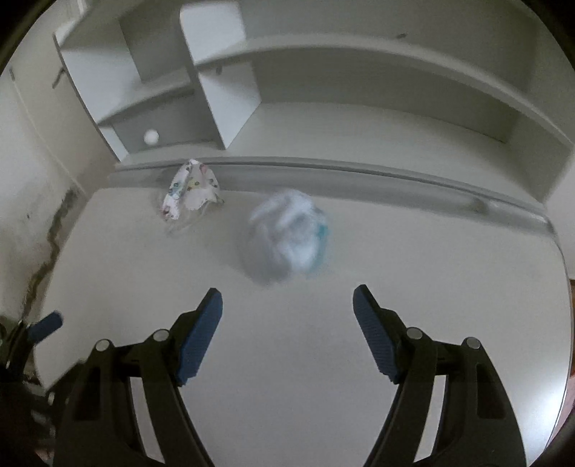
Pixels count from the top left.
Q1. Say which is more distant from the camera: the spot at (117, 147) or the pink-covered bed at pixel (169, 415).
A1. I can't tell, because I don't see any pink-covered bed.

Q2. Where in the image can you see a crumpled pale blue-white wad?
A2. (287, 236)

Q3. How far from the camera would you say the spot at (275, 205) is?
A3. It's about 0.145 meters away.

